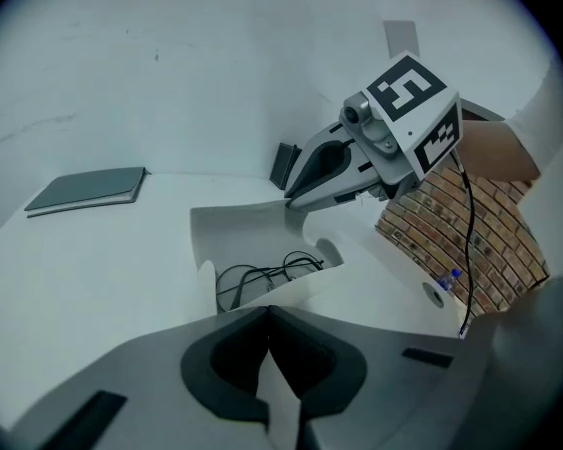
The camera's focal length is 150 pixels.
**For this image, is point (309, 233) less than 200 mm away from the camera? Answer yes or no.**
No

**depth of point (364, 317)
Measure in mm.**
The camera is 145 mm from point (364, 317).

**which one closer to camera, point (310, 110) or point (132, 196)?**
Point (132, 196) is nearer.

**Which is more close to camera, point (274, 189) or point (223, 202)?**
Looks like point (223, 202).

